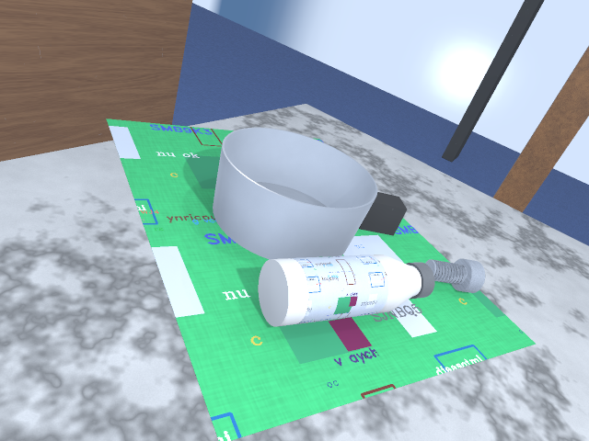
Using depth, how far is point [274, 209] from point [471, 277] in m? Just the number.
0.197
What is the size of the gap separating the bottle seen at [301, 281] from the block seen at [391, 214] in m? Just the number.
0.087
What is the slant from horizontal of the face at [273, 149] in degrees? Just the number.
86
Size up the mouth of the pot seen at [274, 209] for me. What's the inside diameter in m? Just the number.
0.143
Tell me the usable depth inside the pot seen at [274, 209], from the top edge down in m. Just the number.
0.061
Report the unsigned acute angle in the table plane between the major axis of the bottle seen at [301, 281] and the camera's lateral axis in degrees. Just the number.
25
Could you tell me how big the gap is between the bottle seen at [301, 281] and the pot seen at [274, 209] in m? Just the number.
0.024
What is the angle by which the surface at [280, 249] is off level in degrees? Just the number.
85
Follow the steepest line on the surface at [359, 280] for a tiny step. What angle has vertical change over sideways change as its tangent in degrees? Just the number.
36
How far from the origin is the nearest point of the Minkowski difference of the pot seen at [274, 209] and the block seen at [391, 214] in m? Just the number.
0.016
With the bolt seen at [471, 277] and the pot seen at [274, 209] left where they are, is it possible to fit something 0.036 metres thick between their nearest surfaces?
yes
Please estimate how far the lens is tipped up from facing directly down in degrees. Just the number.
60
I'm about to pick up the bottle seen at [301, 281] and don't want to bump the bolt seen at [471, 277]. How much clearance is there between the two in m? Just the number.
0.028
